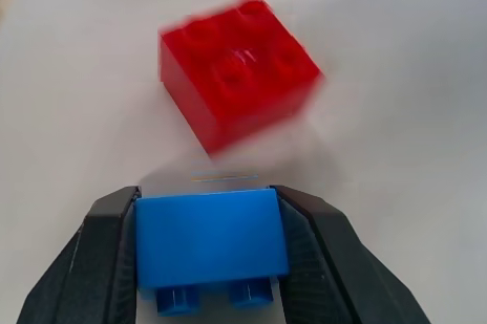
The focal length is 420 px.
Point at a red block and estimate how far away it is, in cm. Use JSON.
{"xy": [238, 71], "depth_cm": 10.5}
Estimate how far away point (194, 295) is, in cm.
8.7
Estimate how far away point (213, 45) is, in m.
0.107
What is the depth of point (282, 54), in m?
0.107
